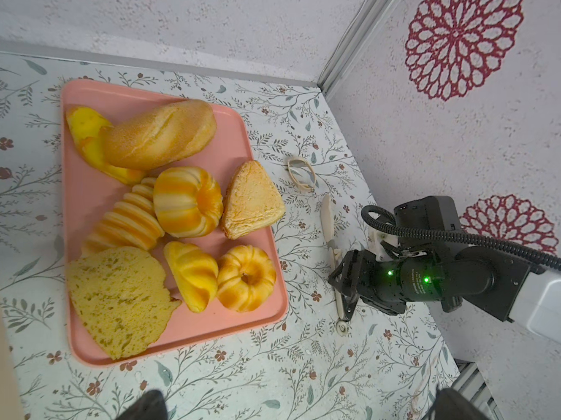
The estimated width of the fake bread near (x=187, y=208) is 8.5 centimetres.
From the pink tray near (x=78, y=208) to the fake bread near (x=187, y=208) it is 13.8 centimetres.
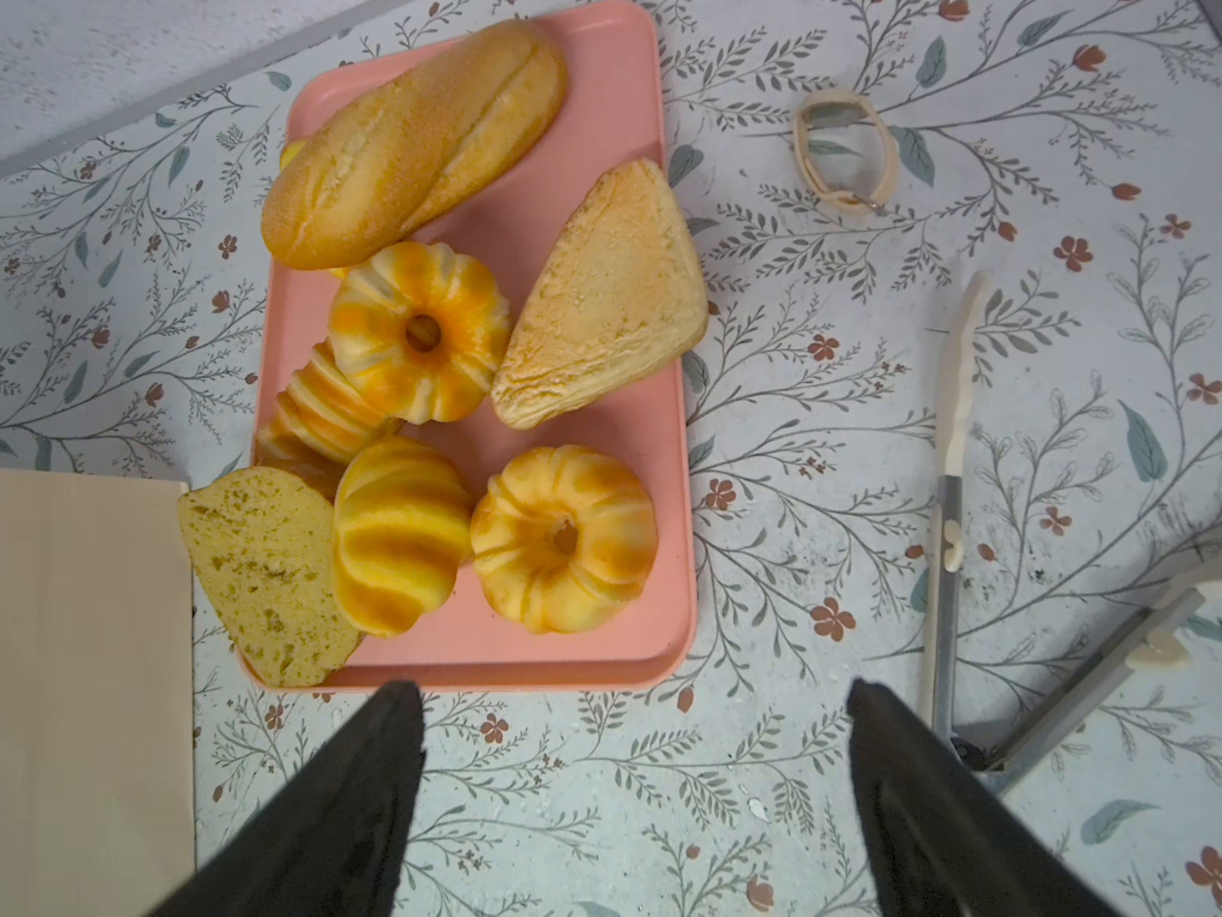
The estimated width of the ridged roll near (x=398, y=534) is 6.1 centimetres.
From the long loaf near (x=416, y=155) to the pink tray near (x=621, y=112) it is 12.7 centimetres.
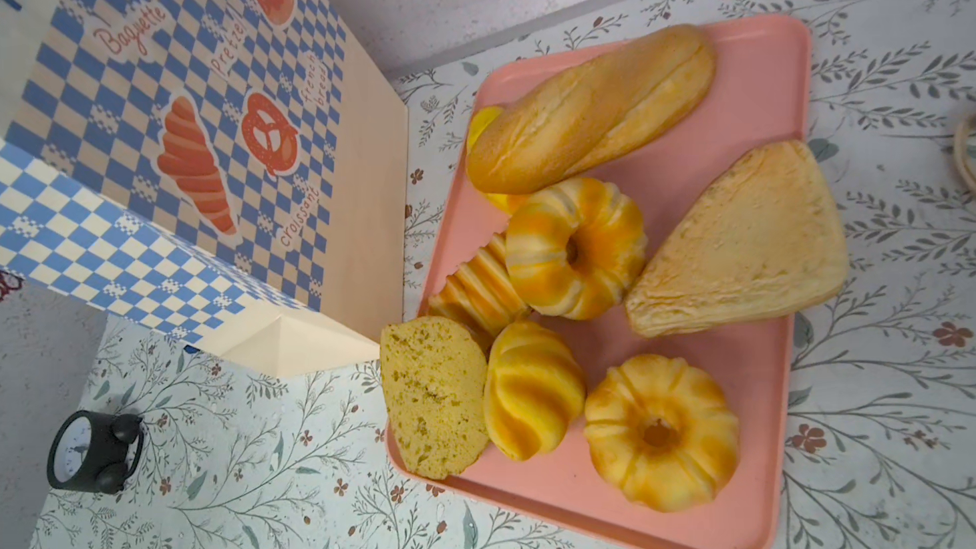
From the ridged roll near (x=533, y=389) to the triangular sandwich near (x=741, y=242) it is 14.6 centimetres.
